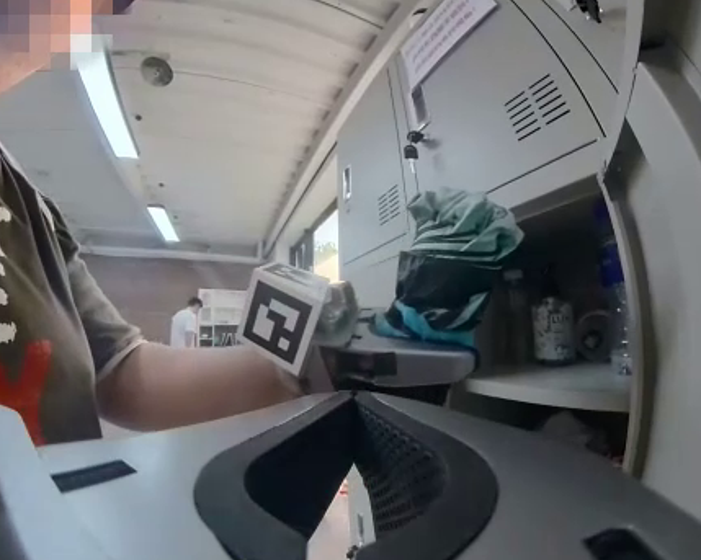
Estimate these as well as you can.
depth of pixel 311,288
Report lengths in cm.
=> The depth is 19.9 centimetres.
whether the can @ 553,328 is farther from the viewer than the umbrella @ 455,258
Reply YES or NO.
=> YES
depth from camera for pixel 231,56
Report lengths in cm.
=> Close to 119.0 centimetres.
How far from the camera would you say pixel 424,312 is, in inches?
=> Roughly 7.2 inches from the viewpoint.
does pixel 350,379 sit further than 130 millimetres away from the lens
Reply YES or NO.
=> YES
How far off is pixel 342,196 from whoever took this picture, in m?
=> About 0.660 metres from the camera.
